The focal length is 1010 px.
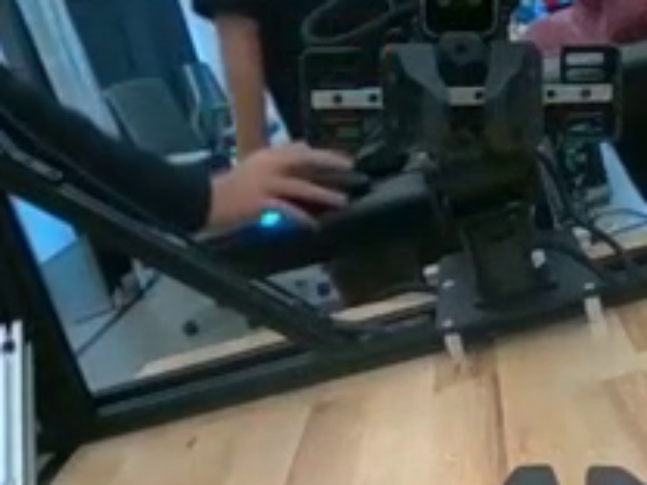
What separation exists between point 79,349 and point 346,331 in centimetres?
24.0

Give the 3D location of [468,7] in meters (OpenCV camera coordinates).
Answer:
(0.085, -0.134, 0.586)

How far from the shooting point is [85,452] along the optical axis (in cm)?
80.0

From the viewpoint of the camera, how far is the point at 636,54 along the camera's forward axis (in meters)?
1.009

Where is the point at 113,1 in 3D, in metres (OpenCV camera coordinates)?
(-1.055, -1.234, 5.582)

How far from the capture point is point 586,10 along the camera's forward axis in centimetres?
115.0

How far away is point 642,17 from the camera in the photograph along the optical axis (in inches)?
42.10

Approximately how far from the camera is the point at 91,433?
0.813 meters

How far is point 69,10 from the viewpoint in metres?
5.603

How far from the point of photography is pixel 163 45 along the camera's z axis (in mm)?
5592

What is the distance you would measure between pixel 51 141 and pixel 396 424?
1.225 feet

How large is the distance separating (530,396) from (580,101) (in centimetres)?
18.5

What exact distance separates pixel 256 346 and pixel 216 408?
0.068 meters

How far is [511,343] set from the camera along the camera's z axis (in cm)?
72.9

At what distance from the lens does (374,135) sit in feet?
1.952

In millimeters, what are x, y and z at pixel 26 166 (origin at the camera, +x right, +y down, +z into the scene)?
(-210, -53, 775)
